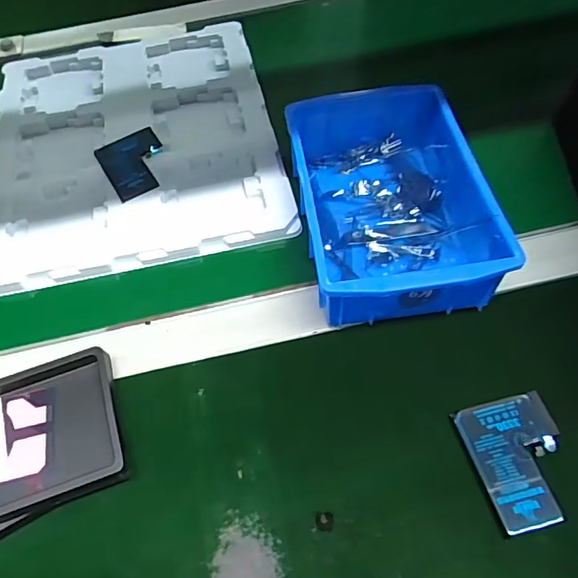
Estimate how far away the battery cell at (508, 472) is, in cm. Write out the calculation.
Edges: (494, 401), (552, 525)
Physical size ≈ 8.6 cm
Size in pixels = √((552 − 494)² + (525 − 401)²) = 137 px
Focal length ≈ 510 px
Distance = focal length × physical size / size in pixels = 510 × 8.6 / 137 = 32.0 cm
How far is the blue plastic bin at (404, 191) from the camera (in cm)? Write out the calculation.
Edges: (388, 86), (432, 314)
Physical size ≈ 18.2 cm
Size in pixels = √((432 − 388)² + (314 − 86)²) = 232 px
Distance = focal length × physical size / size in pixels = 510 × 18.2 / 232 = 40.0 cm
